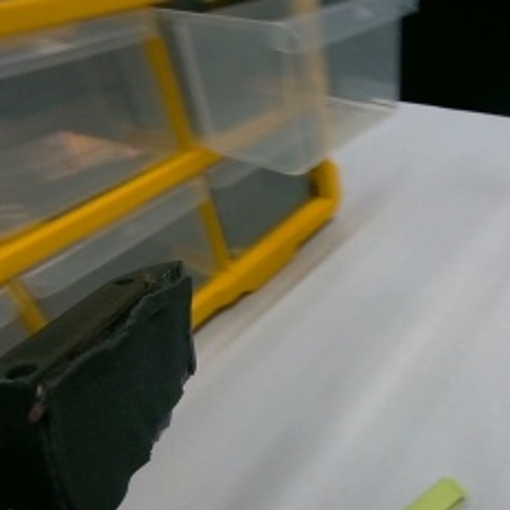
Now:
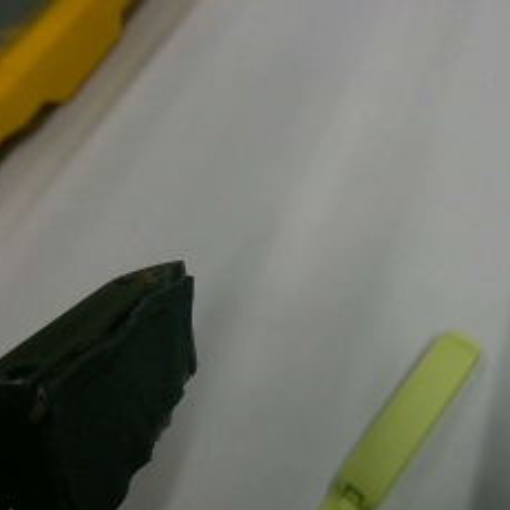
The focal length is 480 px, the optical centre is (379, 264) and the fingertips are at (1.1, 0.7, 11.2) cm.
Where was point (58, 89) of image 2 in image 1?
[252, 284]
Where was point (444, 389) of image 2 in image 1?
out of view
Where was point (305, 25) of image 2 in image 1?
[405, 269]
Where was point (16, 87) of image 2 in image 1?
[234, 282]
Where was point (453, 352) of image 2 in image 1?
[448, 490]
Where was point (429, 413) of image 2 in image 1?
out of view
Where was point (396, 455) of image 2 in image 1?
out of view
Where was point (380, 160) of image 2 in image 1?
[432, 363]
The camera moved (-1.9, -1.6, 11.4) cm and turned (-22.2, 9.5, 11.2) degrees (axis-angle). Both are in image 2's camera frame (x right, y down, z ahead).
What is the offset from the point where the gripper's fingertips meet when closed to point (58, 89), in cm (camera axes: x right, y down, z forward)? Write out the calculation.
Match in image 1: (252, 284)
Lens distortion: small
With the camera's turn undone = (252, 284) rotated by (22.2, -9.5, -11.2) degrees = (140, 124)
Shift in x = 140 − 58 = 82 px
Pixels from centre = 140 − 379 = -239 px
Depth = (focal length × move right − pixels from centre × move ahead) / shift = (480 × (-1.9) − (-239) × 11.4) / 82 = (-912 − (-2724.6)) / 82 = 1812.6 / 82 = 22.1 cm
Right of the camera ≈ -15.0 cm
Down from the camera ≈ -8.2 cm
From the fingertips = (right, down, depth) − fingertips = (-15.0, -8.2, 22.1) − (1.1, 0.7, 11.2) = (-16.1, -8.9, 10.9) cm
Would the fingertips close on that exact spot? no
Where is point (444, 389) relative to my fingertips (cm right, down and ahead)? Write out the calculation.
Match in image 1: out of view, so can't triangulate
Estimated depth ≈ 13.4 cm
Right of the camera = (x − centre x) × depth / focal length = (444 − 379) × 13.4 / 480 = 1.8 cm
Down from the camera = (y − centre y) × depth / focal length = (389 − 264) × 13.4 / 480 = 3.5 cm
From the fingertips = (right, down, depth) − fingertips = (1.8, 3.5, 13.4) − (1.1, 0.7, 11.2) = (0.7, 2.8, 2.2) cm
Would the fingertips close on that exact spot? no
